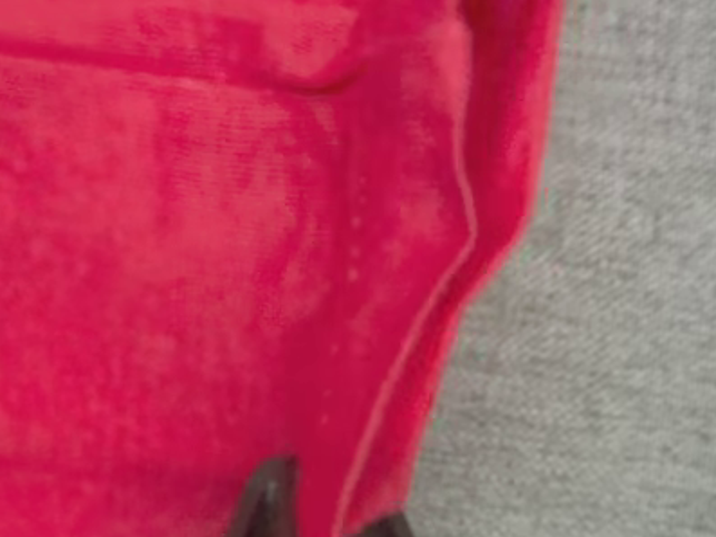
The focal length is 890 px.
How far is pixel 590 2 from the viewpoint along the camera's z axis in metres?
0.11

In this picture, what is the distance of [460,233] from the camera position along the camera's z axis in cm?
9.3

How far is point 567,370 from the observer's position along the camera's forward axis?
3.95 inches

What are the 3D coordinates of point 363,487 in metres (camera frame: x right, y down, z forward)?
(0.001, 0.023, 0.091)

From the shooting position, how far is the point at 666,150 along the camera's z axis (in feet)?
0.35

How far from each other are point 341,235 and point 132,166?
0.02m

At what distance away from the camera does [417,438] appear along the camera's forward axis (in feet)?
0.31

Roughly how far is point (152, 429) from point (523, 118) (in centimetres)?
5.2

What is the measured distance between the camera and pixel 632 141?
0.11 meters

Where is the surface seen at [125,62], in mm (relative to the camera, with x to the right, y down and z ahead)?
(-26, -22, 99)

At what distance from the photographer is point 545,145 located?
0.343 ft

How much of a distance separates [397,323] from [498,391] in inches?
0.61

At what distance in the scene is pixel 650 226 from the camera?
0.341ft

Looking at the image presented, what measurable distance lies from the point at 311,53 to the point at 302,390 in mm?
37

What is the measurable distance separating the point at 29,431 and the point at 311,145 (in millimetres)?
44

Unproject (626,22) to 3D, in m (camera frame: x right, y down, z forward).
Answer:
(0.030, -0.028, 0.109)

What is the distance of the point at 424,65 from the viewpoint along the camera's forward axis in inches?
3.76
